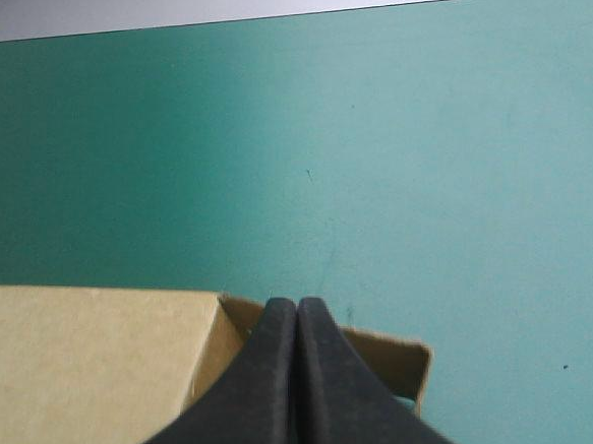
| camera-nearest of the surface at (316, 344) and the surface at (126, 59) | The surface at (316, 344) |
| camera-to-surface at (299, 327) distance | 10.2cm |
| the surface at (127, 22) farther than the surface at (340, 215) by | 14.7cm |
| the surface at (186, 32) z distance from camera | 60.2cm |
